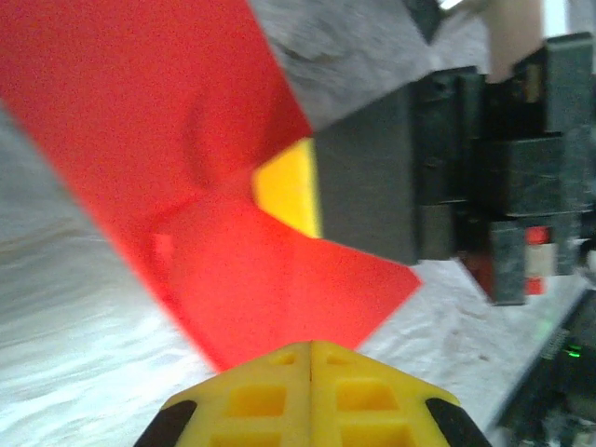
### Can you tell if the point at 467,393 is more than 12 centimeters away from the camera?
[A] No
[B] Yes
B

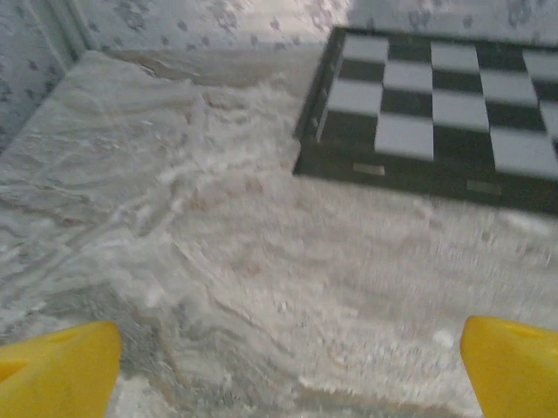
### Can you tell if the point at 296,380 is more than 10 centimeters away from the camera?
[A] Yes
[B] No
A

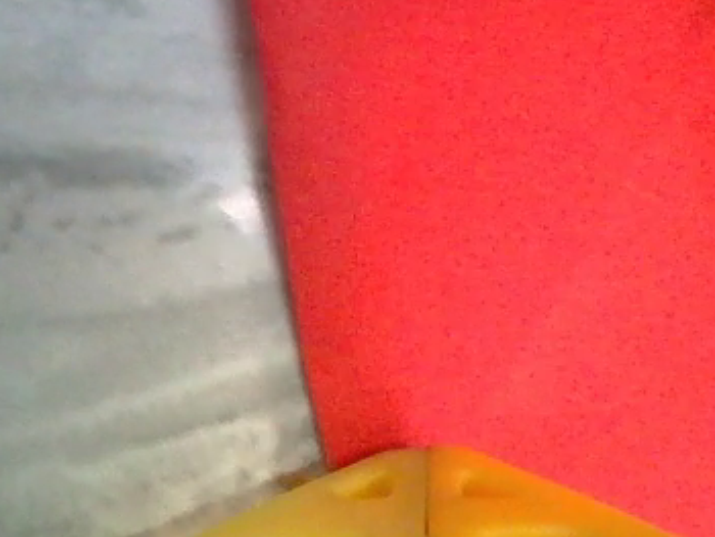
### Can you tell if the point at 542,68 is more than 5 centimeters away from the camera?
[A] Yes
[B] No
A

